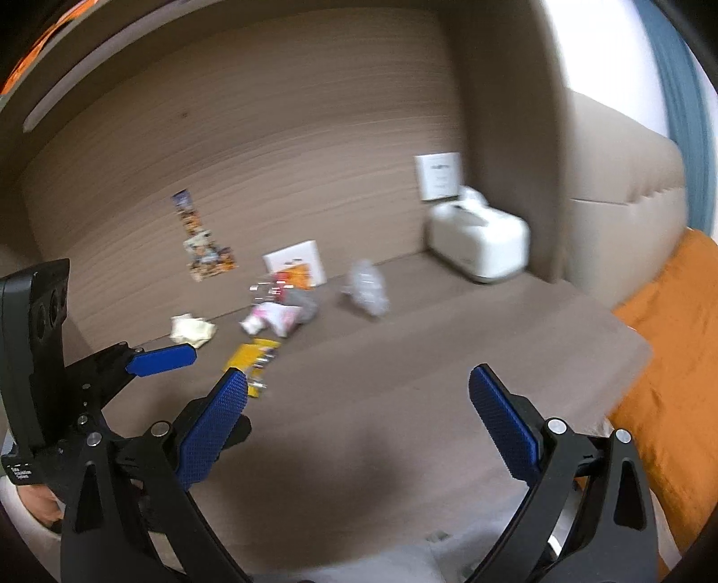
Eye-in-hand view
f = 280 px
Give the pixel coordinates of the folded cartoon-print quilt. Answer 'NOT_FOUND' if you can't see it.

NOT_FOUND

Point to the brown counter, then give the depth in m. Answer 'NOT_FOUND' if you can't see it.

404,404, 0.263 metres

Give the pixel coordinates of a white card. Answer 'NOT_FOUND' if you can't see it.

438,176

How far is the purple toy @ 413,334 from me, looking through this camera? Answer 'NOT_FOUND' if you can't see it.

NOT_FOUND

